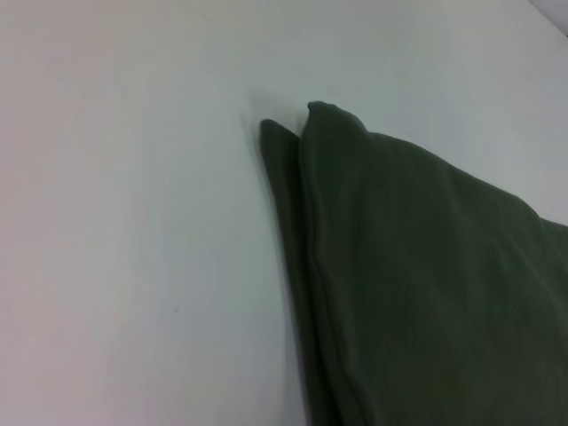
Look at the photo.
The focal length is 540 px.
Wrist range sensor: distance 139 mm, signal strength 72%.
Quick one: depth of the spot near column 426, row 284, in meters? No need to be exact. 0.26 metres
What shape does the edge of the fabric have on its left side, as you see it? Long and nearly straight
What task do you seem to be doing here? It looks like handling or folding a piece of cloth, though the photo alone doesn't make it certain.
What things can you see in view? A dark green piece of folded cloth lying on a plain, pale surface.
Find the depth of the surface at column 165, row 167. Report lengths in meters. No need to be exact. 0.23 metres
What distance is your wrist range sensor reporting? The wrist range sensor is reporting 139 mm.
